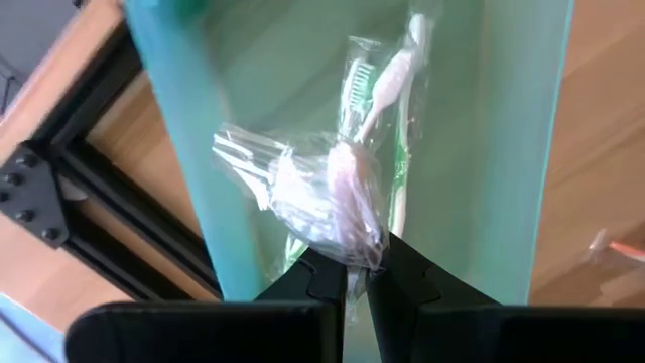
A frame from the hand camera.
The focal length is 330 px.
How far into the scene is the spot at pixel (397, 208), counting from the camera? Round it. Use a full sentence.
From the viewpoint of this photo, the spot at pixel (397, 208) is 9 in away.
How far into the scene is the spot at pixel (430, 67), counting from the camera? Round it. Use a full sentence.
From the viewpoint of this photo, the spot at pixel (430, 67) is 8 in away.
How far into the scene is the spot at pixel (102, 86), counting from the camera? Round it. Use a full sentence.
From the viewpoint of this photo, the spot at pixel (102, 86) is 8 in away.
